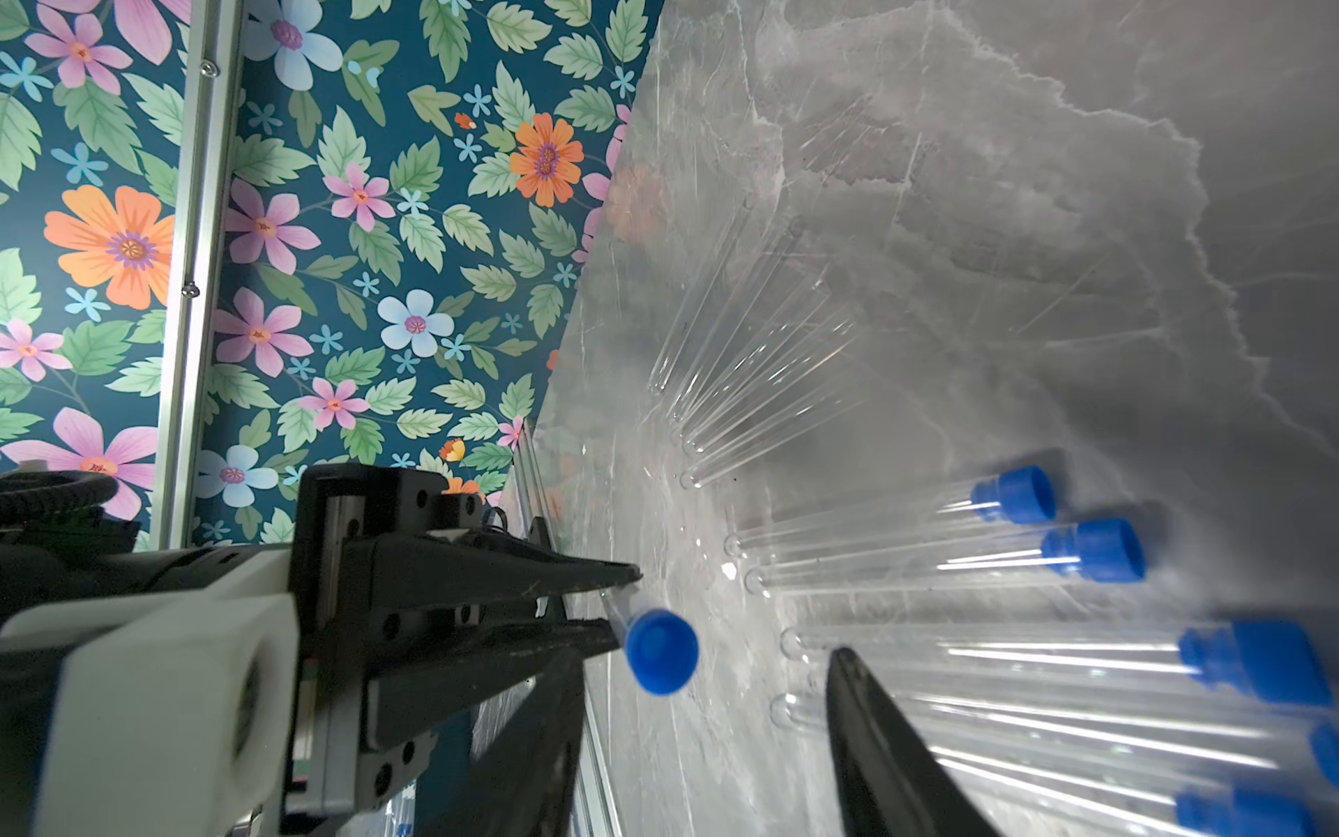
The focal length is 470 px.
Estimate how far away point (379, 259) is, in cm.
59.5
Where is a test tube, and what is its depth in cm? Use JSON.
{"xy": [1095, 550], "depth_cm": 13.0}
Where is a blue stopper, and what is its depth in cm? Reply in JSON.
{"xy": [1020, 489], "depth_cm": 14.4}
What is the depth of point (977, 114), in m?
0.189
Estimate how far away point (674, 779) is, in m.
0.273
